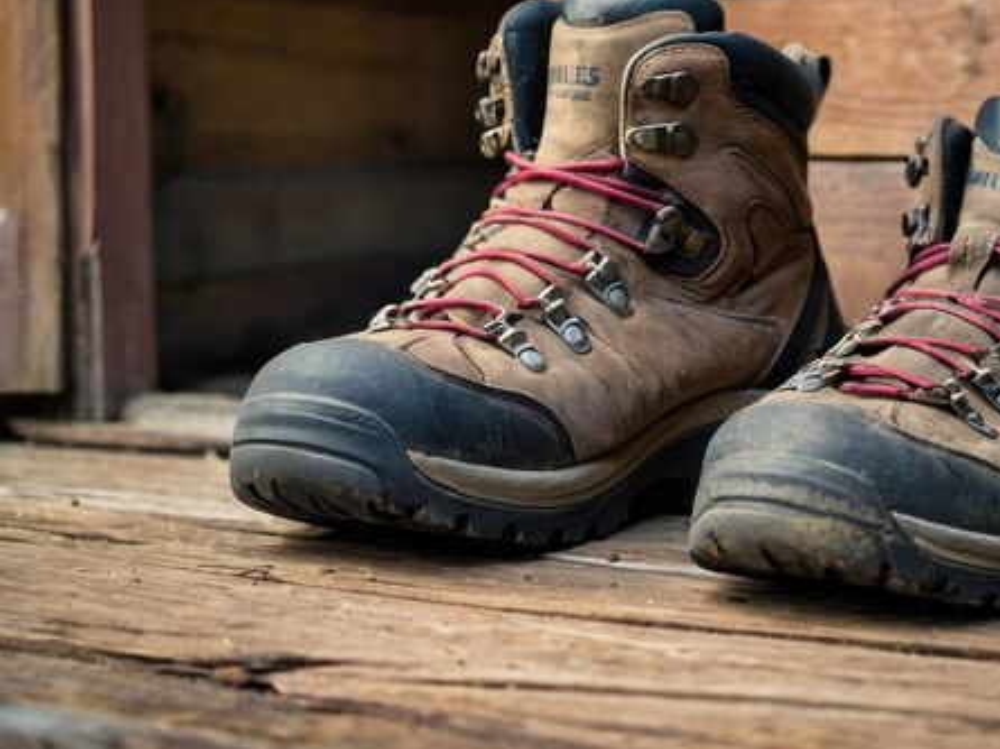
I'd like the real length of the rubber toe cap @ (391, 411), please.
About 122 millimeters.

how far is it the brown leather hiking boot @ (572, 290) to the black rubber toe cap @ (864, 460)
Straight line: 186 millimeters.

